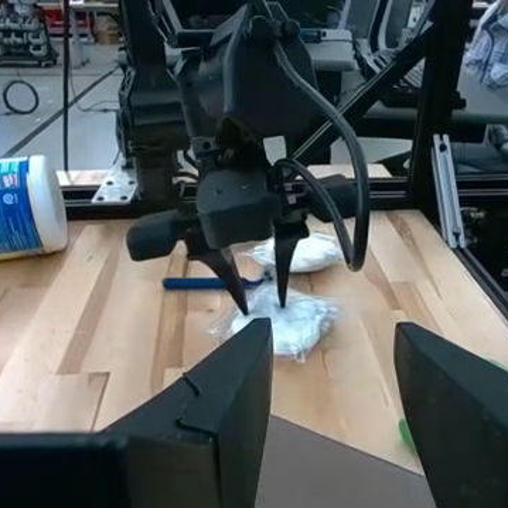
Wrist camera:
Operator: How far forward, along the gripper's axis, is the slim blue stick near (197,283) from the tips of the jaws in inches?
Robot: 13.3
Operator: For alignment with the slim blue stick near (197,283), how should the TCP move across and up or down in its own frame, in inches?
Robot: left: 4.3 / down: 5.1
